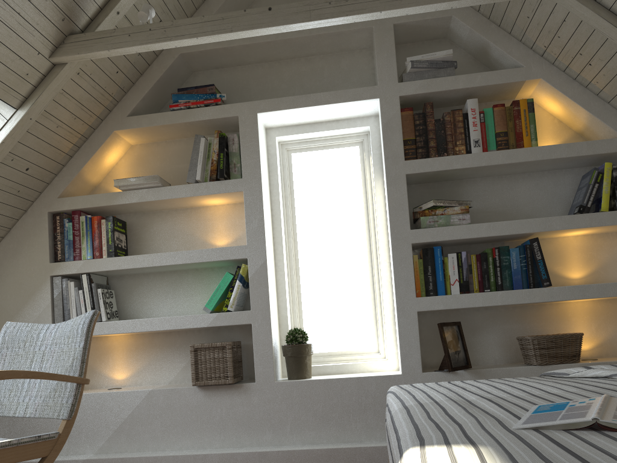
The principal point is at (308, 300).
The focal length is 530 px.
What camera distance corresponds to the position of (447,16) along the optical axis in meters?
2.53

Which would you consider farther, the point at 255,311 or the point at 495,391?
the point at 255,311

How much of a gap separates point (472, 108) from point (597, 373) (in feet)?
4.77

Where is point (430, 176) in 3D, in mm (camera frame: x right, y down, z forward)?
(594, -604, 2580)

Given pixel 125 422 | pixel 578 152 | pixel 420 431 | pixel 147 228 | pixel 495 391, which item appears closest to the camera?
pixel 420 431

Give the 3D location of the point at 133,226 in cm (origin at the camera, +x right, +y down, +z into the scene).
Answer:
(-95, -40, 288)

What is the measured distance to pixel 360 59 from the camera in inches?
109

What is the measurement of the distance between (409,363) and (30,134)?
202cm

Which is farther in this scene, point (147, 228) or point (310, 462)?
point (147, 228)

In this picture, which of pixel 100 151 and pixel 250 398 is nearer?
pixel 250 398

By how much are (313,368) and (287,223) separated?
0.79m

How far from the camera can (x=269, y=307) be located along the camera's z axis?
2.56m

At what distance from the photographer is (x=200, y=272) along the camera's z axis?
111 inches

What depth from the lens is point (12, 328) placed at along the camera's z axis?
187 cm

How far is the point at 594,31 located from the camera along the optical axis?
2.11 m

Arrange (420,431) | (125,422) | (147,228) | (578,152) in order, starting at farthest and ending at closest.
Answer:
(147,228), (125,422), (578,152), (420,431)

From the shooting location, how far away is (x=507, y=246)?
2485 mm

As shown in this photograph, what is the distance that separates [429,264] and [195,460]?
144cm

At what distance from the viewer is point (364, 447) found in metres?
2.40

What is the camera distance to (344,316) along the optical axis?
113 inches

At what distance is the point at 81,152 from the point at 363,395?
188 cm

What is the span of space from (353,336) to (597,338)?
119 cm

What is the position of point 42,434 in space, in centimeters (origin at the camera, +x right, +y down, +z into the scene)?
(-74, 37, 147)
